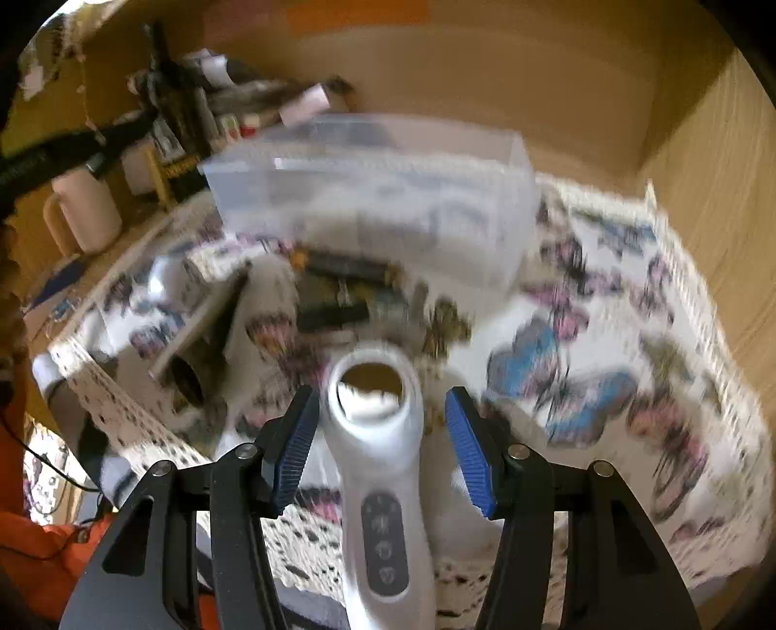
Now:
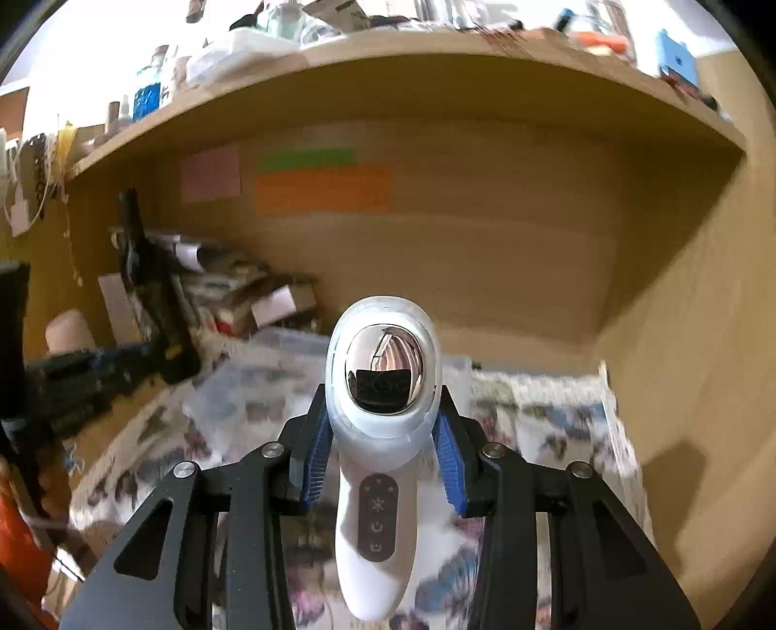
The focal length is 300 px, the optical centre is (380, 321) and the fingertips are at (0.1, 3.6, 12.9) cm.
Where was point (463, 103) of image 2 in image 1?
out of view
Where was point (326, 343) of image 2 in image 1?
[364, 125]
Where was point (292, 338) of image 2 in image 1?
[325, 124]
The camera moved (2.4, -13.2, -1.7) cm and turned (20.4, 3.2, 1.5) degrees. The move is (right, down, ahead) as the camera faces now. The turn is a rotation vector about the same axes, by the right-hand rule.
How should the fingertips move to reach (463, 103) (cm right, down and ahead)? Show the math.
In image 1: out of view, so can't triangulate
Depth by eye ≈ 21.9 cm
Right of the camera ≈ 7.8 cm
Down from the camera ≈ -20.4 cm
Offset = (right, down, depth) − fingertips = (7.8, -20.4, 21.9) − (0.1, 3.6, 12.9) = (7.7, -24.0, 9.0) cm
Between the fingers? no
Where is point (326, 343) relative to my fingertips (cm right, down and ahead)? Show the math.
In image 1: (364, 125)
Lens distortion: too large to triangulate
Depth by eye ≈ 34.4 cm
Right of the camera = (x − centre x) × depth / focal length = (326 − 380) × 34.4 / 300 = -6.2 cm
Down from the camera = (y − centre y) × depth / focal length = (343 − 321) × 34.4 / 300 = 2.5 cm
Offset = (right, down, depth) − fingertips = (-6.2, 2.5, 34.4) − (0.1, 3.6, 12.9) = (-6.3, -1.1, 21.5) cm
Between the fingers? no
